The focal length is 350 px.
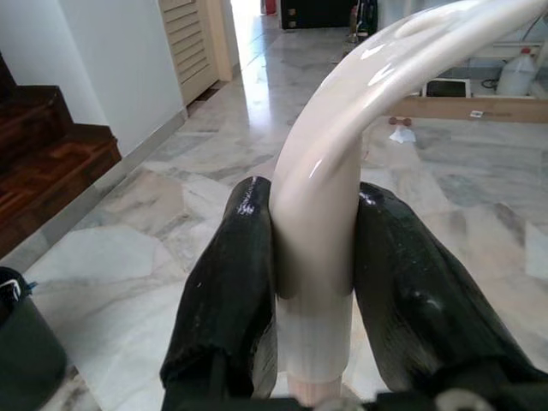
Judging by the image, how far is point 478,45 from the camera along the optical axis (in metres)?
0.064

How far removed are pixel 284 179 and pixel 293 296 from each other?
28 millimetres

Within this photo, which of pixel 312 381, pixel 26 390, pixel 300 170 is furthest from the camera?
pixel 26 390

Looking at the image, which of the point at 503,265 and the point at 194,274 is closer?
the point at 194,274

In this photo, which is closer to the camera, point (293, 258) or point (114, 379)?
point (293, 258)

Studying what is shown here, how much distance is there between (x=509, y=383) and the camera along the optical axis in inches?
2.64

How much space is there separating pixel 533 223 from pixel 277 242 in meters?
1.343

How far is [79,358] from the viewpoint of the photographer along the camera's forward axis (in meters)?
0.888

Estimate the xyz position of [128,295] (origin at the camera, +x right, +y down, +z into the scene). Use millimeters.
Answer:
(-430, 278, 1018)

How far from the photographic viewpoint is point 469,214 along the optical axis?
1.181 m

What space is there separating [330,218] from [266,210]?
0.050 feet

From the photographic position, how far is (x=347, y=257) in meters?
0.078

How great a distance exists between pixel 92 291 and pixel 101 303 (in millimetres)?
63

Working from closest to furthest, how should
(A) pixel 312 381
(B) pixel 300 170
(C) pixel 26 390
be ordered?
1. (B) pixel 300 170
2. (A) pixel 312 381
3. (C) pixel 26 390

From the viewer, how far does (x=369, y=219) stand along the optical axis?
0.072 meters

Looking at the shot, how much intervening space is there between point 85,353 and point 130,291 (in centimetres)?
19.2

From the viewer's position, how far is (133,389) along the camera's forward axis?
0.823 metres

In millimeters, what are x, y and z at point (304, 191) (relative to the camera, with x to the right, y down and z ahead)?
(6, -2, 66)

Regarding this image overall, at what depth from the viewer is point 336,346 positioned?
0.339 feet

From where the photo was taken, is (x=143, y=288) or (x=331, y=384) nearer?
(x=331, y=384)

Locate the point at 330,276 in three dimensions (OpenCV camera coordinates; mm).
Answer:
(13, 17, 79)

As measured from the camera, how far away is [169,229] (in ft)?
4.061
